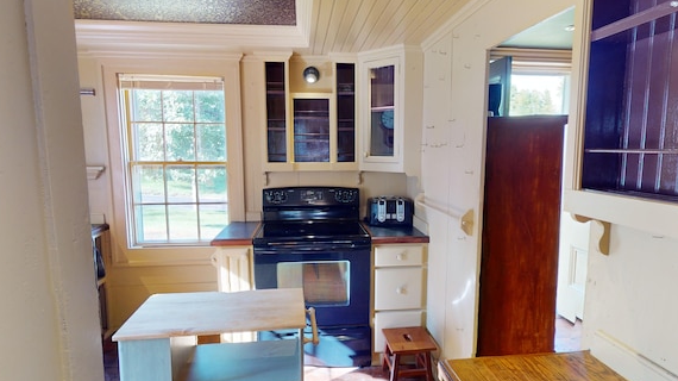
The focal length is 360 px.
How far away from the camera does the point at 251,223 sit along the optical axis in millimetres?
2976

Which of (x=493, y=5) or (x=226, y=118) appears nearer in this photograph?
(x=493, y=5)

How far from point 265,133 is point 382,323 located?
1.68 metres

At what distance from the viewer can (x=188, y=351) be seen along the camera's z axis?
5.87ft

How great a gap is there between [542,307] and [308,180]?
1.93 meters

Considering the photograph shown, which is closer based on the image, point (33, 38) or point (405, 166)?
point (33, 38)

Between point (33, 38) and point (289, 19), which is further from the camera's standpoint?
point (289, 19)

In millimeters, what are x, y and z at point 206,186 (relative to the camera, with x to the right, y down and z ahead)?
(-1107, -34, 3008)

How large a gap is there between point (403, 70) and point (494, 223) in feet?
4.25

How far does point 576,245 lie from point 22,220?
3.31 meters

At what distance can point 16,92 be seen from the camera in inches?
17.8

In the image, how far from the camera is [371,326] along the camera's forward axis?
257 cm

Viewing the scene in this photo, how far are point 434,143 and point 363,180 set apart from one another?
0.87m

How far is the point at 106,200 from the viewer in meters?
2.90

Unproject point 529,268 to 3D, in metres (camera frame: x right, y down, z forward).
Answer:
(1.01, 0.41, 1.85)

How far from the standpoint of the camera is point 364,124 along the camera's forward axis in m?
2.81

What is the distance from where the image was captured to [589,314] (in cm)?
114

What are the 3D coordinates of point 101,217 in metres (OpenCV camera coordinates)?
(-1.91, 0.22, 2.91)

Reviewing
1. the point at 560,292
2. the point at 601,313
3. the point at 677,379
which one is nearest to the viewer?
the point at 677,379

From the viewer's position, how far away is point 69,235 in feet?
1.77

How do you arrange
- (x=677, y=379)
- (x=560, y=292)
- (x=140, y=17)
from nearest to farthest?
(x=677, y=379), (x=140, y=17), (x=560, y=292)

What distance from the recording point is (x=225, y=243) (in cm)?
246

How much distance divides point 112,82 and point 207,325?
2264mm
